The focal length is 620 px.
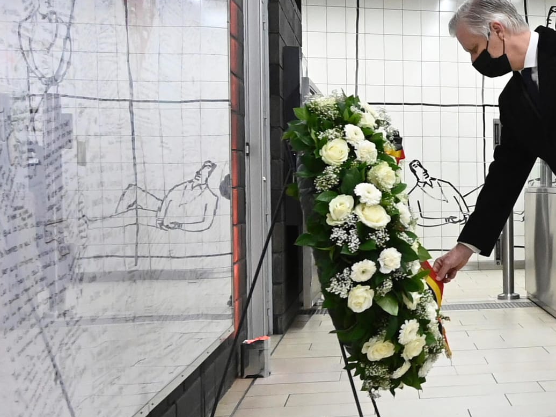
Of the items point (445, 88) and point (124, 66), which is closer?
point (124, 66)

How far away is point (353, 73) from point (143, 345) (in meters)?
5.67

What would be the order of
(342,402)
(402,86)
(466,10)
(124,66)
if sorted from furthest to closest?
1. (402,86)
2. (342,402)
3. (466,10)
4. (124,66)

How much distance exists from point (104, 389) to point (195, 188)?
844mm

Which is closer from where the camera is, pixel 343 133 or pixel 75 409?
pixel 75 409

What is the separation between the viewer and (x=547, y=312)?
4719 millimetres

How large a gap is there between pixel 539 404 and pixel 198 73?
1.96 meters

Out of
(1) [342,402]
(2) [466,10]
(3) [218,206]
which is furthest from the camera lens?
(1) [342,402]

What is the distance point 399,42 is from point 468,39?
5123mm

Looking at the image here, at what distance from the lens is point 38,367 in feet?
3.61

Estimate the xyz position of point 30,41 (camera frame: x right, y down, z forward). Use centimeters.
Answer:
(-43, -29, 108)

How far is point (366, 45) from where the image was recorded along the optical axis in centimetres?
680

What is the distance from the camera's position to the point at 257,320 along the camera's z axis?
137 inches

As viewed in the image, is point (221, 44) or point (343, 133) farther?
point (221, 44)

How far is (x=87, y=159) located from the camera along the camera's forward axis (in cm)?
129

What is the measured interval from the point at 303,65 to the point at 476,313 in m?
2.32

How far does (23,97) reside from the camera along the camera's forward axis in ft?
3.47

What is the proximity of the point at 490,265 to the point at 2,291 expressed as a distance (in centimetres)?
679

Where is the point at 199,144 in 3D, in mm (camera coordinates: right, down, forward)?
(-263, -216, 2111)

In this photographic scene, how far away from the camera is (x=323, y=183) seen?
1.58 meters

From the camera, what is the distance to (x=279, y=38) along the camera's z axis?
12.9 ft

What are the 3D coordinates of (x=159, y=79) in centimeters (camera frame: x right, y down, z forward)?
(-33, -36, 174)

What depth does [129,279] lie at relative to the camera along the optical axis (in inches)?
59.0
